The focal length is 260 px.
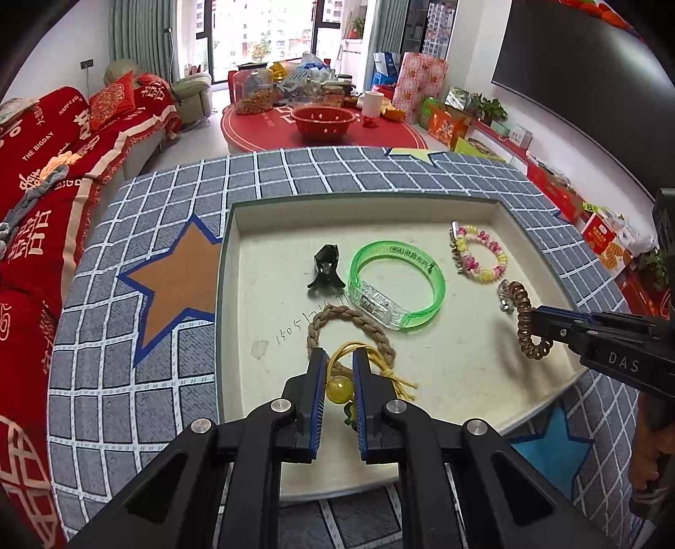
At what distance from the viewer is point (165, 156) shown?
145.0cm

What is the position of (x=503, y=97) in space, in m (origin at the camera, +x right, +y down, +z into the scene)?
(1.440, -1.684, 1.482)

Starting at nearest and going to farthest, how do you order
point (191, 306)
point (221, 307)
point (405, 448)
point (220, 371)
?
point (405, 448)
point (220, 371)
point (221, 307)
point (191, 306)

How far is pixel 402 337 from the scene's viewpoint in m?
0.176

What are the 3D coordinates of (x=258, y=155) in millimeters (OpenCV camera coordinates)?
(-118, -192, 326)

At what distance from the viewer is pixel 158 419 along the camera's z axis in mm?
124

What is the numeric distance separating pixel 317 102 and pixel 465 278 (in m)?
0.987

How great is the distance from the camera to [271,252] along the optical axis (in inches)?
8.37

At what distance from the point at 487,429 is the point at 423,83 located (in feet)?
8.910

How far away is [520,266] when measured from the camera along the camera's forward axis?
238mm

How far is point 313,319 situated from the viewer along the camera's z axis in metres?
0.172

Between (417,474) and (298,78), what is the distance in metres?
1.280

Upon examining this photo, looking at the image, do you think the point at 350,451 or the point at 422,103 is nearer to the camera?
the point at 350,451

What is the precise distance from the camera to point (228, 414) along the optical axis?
11.4 centimetres

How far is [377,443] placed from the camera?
0.064m

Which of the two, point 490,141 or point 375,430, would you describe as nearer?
point 375,430

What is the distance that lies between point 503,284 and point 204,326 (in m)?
0.257

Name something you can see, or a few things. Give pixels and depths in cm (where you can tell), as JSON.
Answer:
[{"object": "yellow cord bracelet", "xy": [342, 387]}, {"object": "red colander", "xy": [324, 123], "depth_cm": 55.5}, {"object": "grey grid cloth", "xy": [139, 372], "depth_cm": 14.0}]
